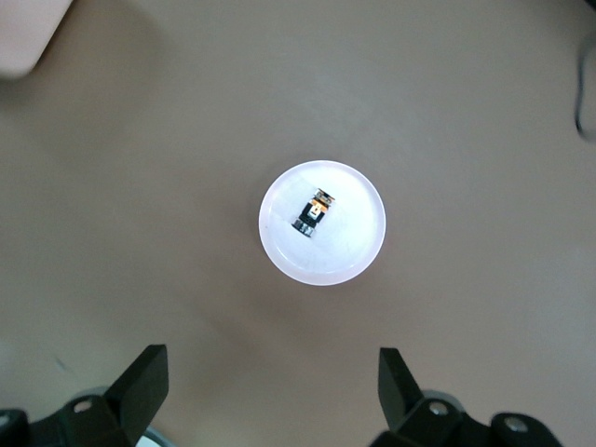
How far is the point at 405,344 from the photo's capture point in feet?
1.858

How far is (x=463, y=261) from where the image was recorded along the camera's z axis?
53.8 centimetres

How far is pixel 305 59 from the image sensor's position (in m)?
0.508

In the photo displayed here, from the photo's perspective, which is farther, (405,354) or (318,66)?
(405,354)

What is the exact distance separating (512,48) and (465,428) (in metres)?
0.545

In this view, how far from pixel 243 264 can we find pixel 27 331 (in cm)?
40.1

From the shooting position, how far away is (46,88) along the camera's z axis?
54.2 cm

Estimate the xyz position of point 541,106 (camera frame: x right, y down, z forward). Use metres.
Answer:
(0.335, -0.165, 0.496)

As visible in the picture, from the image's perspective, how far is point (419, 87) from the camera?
0.503 metres

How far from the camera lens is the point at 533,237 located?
1.724 feet

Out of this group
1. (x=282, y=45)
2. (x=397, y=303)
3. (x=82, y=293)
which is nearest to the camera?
(x=282, y=45)

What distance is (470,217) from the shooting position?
20.75 inches

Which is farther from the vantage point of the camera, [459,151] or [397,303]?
[397,303]

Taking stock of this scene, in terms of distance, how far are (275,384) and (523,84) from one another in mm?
585

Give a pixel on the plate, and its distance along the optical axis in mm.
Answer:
[352,245], 541 mm

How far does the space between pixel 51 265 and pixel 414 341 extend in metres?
0.602

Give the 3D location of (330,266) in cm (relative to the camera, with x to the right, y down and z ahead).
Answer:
(4.5, 6.3, 54.9)

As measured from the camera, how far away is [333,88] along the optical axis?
51.2 cm
